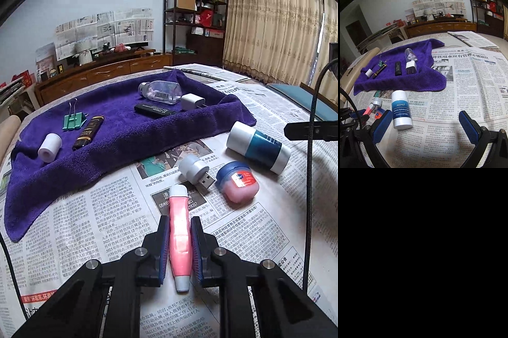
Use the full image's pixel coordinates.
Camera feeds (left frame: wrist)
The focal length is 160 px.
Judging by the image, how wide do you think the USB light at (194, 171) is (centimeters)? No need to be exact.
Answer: That'd be about 2 centimeters.
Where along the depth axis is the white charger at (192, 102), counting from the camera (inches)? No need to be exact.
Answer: It's roughly 9 inches from the lens.
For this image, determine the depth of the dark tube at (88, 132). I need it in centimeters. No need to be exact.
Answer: Estimated at 19 centimeters.
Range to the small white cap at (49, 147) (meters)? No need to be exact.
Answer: 0.15 meters from the camera.
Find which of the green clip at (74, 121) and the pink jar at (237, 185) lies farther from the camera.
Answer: The green clip.
